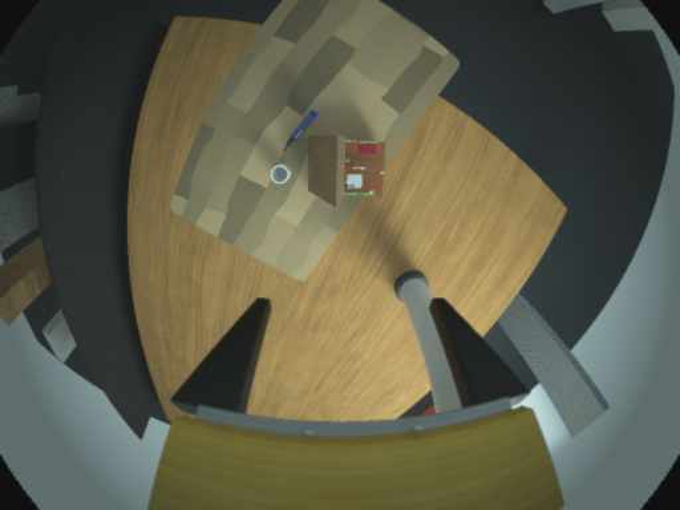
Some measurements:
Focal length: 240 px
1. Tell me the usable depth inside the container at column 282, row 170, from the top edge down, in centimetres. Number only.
3.5
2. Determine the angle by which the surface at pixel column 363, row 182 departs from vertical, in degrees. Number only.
90
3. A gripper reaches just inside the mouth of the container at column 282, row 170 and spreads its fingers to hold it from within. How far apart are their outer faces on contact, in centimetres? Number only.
2.9
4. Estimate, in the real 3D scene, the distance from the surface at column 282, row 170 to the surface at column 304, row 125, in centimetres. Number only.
10.1
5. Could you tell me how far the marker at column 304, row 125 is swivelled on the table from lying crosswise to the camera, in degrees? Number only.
50
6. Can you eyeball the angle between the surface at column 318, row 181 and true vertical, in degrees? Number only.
23
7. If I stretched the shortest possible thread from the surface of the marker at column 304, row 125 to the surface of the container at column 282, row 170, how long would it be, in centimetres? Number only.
2.4
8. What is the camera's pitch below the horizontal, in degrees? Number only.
62
